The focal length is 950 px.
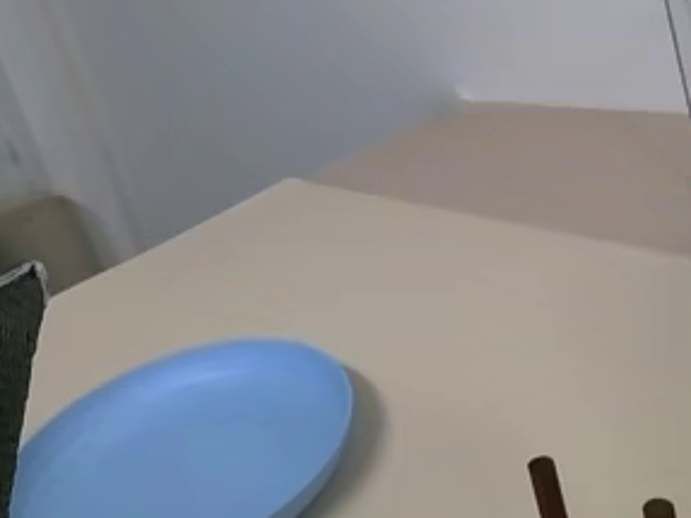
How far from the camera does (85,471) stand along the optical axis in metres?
0.511

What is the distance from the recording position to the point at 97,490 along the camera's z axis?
491 mm

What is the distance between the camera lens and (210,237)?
0.813m

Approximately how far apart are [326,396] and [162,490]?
0.317 ft

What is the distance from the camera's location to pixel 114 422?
54.4cm

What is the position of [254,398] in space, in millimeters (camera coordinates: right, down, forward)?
(-52, 78, 532)

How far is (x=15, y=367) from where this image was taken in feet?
0.294

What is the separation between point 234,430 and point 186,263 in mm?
292

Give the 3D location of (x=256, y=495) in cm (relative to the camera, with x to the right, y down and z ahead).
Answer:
(-4.3, 11.2, 45.0)

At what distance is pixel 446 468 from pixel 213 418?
0.487 feet

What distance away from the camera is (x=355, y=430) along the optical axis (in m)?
0.490

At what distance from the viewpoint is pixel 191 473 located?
1.583 ft

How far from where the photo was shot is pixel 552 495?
281 mm

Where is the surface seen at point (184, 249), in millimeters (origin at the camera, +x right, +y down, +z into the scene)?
(-140, -9, 808)

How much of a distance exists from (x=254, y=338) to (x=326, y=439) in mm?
113

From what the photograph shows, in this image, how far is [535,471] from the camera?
27.8 cm
